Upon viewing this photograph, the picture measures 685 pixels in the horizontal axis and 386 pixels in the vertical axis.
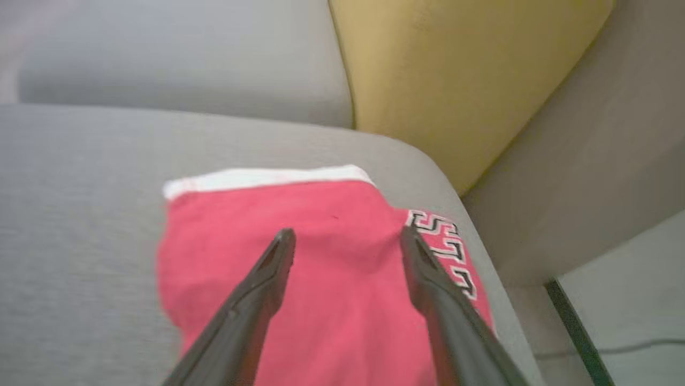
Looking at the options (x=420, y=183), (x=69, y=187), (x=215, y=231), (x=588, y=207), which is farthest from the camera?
(x=588, y=207)

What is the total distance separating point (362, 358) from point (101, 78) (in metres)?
0.524

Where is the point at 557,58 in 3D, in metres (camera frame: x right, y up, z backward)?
(0.330, 0.240, -0.390)

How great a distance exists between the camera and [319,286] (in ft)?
0.500

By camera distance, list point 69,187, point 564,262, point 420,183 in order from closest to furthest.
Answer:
point 69,187 < point 420,183 < point 564,262

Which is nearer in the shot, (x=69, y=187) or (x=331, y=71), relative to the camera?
(x=69, y=187)

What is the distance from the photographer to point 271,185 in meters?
0.176

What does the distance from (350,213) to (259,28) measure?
529mm

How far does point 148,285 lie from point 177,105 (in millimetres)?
346

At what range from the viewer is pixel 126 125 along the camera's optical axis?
0.277 metres

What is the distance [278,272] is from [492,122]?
520mm

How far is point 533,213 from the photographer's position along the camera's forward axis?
1.692 feet

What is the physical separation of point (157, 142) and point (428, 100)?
0.383 meters

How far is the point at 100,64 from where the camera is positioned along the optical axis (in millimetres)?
381

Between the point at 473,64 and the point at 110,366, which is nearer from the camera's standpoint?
the point at 110,366

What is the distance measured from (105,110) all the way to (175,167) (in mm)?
143

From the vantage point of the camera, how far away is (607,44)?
37.1 centimetres

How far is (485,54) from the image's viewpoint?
37.4 centimetres

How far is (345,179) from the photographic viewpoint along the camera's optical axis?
193 mm

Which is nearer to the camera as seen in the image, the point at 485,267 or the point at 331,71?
the point at 485,267

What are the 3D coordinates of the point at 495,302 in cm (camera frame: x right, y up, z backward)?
(14.5, -8.3, -24.7)

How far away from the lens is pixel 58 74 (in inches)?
14.39

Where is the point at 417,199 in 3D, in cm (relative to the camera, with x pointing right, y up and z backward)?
(8.9, 1.9, -31.6)
